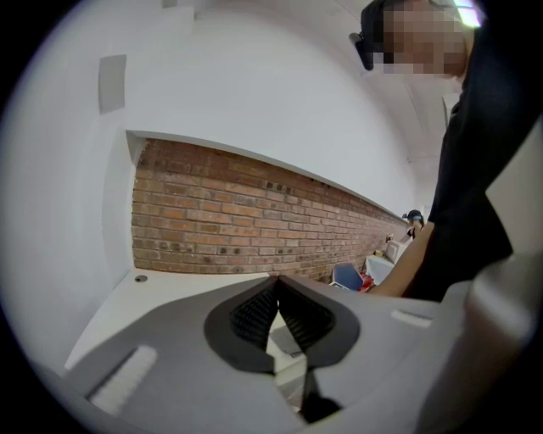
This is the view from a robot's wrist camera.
The estimated depth of the surface at <245, 214> from the camera is 27.9 inches.
From the viewpoint of this photo, the surface at <348, 128> is 31.7 inches away.
The distance between the camera and the surface at <282, 193> comes out to 31.3 inches.
